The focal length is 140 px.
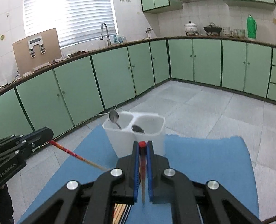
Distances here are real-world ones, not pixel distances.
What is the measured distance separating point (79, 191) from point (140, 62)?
1.979m

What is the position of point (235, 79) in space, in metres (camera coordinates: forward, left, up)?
(1.598, -1.352, 0.453)

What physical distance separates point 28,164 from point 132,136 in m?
1.478

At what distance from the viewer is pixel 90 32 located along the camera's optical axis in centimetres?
182.4

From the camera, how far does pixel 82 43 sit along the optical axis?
1.805m

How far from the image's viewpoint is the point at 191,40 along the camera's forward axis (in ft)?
6.030

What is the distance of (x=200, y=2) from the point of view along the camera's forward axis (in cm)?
176.3

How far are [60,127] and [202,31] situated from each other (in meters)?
2.663

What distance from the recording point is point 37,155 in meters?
1.226

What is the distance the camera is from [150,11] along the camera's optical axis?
232.1 centimetres

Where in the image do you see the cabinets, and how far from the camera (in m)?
(77, 88), 1.427 m

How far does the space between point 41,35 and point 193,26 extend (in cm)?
219.0

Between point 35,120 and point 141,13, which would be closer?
point 35,120

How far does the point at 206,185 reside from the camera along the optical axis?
6.2cm

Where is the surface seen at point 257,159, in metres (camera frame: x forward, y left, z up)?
(0.745, -0.912, -0.368)

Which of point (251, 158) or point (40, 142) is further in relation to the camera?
point (251, 158)

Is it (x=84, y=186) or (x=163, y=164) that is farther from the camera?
(x=163, y=164)

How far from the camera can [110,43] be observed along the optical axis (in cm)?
193.3
